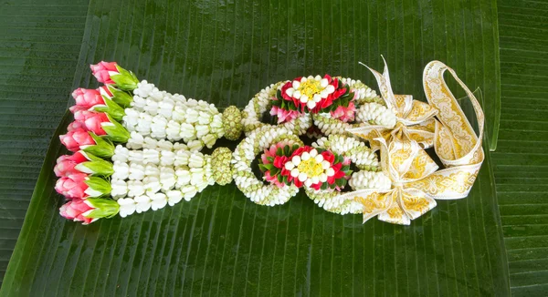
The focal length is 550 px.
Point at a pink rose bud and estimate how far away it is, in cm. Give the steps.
Pixel: (89, 209)
Opposite edges: (59, 211), (119, 208)
Size in the image = √((119 − 59)² + (211 − 208)²) = 60 px
True size ≈ 5.6 cm
Depth = focal length × true size ÷ size in the image = 550 × 5.6 ÷ 60 = 51.3 cm
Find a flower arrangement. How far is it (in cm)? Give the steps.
Pixel: (328, 170)
Opposite edges: (57, 159), (478, 145)
Size in the image = √((478 − 57)² + (159 − 145)²) = 421 px
True size ≈ 41.4 cm
Depth = focal length × true size ÷ size in the image = 550 × 41.4 ÷ 421 = 54.1 cm
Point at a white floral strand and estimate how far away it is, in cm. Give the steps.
Pixel: (157, 175)
Opposite edges: (110, 181), (210, 167)
Size in the image = √((210 − 110)² + (181 − 167)²) = 101 px
True size ≈ 9.9 cm
Depth = focal length × true size ÷ size in the image = 550 × 9.9 ÷ 101 = 53.9 cm
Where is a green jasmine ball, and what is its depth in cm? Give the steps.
Pixel: (222, 166)
Opposite edges: (220, 148), (223, 185)
Size in the image = √((223 − 220)² + (185 − 148)²) = 37 px
True size ≈ 3.7 cm
Depth = focal length × true size ÷ size in the image = 550 × 3.7 ÷ 37 = 55.0 cm
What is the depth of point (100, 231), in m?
0.54
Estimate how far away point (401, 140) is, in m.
0.55
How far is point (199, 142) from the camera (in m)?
0.56
